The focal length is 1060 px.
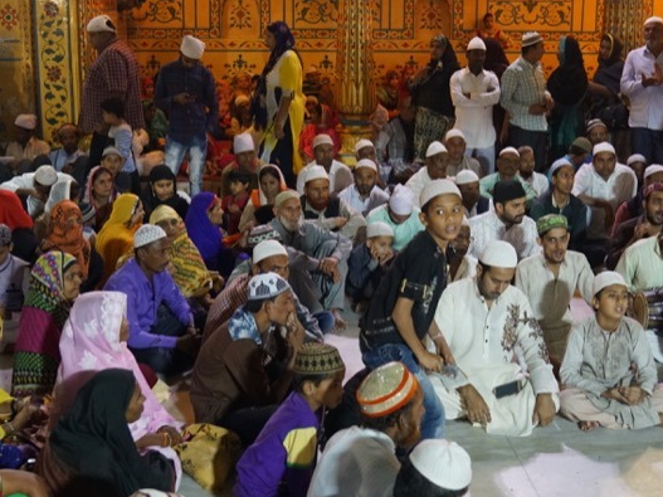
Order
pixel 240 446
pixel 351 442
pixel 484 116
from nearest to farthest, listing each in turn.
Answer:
pixel 351 442 → pixel 240 446 → pixel 484 116

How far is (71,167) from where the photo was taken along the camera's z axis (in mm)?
8686

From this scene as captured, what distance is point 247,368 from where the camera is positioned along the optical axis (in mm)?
4773

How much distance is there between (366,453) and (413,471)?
21.4 inches

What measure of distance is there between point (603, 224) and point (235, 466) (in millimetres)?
4439

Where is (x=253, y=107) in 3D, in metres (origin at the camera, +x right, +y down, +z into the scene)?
(-0.75, -1.36, 10.25)

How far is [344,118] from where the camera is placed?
1058 cm

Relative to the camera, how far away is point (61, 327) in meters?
5.30

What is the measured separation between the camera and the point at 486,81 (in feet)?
29.8

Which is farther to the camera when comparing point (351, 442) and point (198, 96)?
point (198, 96)

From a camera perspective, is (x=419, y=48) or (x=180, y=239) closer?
(x=180, y=239)

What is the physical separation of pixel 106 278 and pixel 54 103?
4.15 m

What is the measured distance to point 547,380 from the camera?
5176 mm

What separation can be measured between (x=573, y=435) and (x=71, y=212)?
9.68 ft

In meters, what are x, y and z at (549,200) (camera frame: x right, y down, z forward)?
(1.58, -0.35, 7.63)

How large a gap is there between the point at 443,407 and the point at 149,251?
5.61 feet

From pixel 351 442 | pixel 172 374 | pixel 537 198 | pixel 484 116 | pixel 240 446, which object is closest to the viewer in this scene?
pixel 351 442

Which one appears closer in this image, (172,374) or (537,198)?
(172,374)

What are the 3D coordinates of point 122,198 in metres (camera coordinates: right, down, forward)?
(-1.32, -0.32, 6.77)

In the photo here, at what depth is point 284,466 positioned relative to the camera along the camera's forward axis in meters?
3.92

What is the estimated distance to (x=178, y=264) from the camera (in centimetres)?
633

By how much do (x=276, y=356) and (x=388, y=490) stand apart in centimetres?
165

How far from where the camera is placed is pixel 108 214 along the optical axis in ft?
23.8
